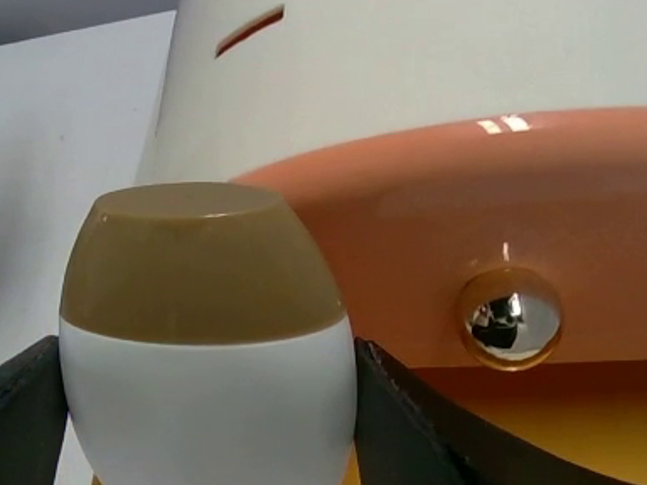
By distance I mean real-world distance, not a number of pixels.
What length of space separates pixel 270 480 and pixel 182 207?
0.054 metres

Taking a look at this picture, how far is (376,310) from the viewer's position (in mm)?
160

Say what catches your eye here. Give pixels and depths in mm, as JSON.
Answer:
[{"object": "gold knob", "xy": [507, 320], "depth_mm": 147}, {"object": "tan cap", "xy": [203, 277], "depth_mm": 111}]

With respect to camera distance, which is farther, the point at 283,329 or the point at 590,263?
the point at 590,263

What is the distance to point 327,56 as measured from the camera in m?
0.151

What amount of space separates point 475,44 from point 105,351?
0.315ft

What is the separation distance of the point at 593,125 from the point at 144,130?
449 millimetres

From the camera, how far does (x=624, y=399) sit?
0.257m

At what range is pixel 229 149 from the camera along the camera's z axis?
0.483 ft

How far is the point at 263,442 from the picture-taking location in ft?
0.389

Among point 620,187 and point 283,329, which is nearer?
point 283,329

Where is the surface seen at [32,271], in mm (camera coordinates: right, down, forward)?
(-207, 21, 450)

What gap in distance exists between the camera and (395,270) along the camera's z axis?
5.89 inches

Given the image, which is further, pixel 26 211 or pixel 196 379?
pixel 26 211

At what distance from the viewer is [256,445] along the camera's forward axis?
0.389ft

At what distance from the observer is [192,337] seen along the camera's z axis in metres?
0.110

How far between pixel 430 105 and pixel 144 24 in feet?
1.821

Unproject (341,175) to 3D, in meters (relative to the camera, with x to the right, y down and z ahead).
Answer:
(0.003, -0.013, 0.135)
